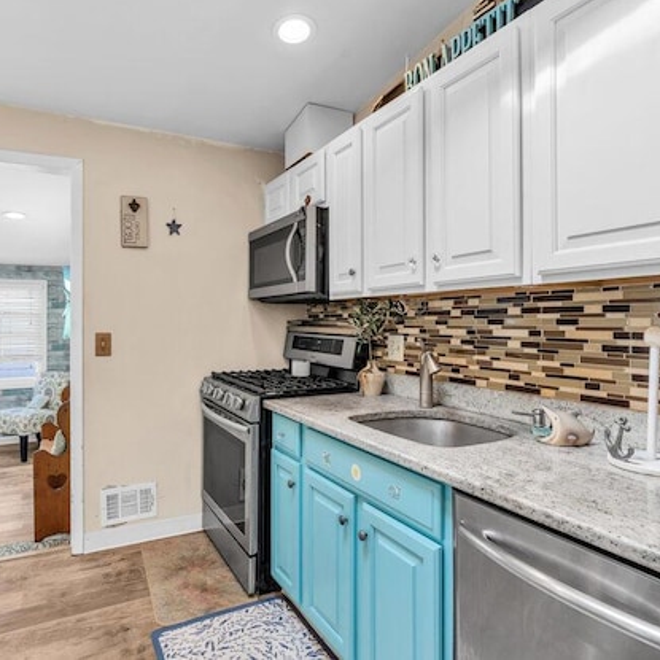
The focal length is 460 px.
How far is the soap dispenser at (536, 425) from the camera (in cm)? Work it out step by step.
Endpoints: (515, 410), (541, 439)
Real span: about 11.8 cm
Span in pixels = sqrt((541 - 515)^2 + (439 - 410)^2) = 39 px
Depth = focal length * real span / span in pixels = 460 * 11.8 / 39 = 139.2 cm
